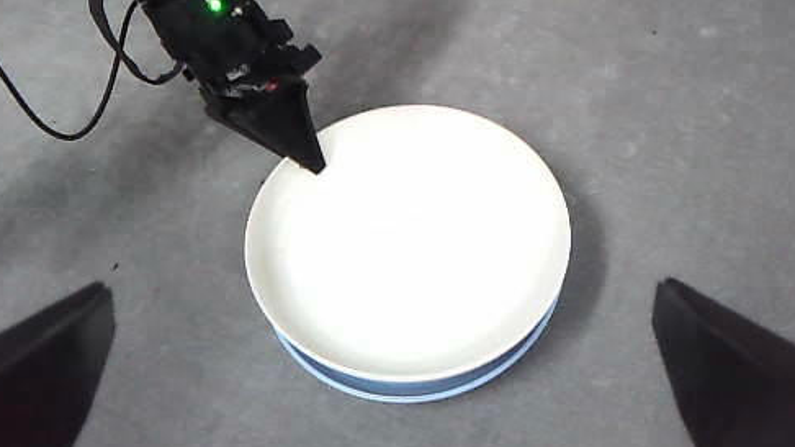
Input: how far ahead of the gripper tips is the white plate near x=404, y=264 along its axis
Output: 0.314 m
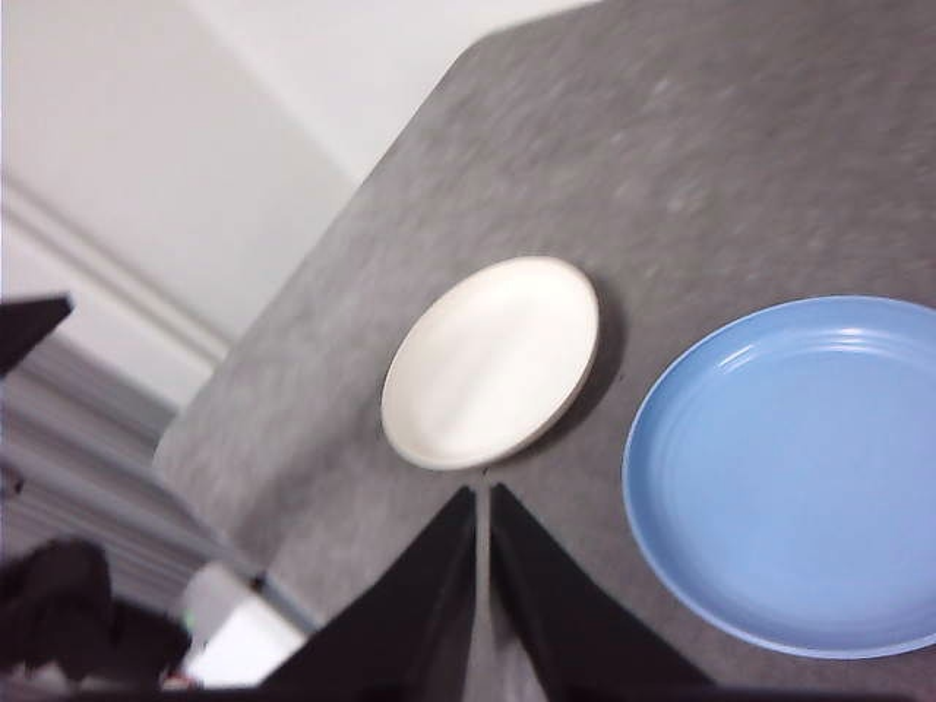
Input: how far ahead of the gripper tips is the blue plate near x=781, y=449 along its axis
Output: 0.215 m
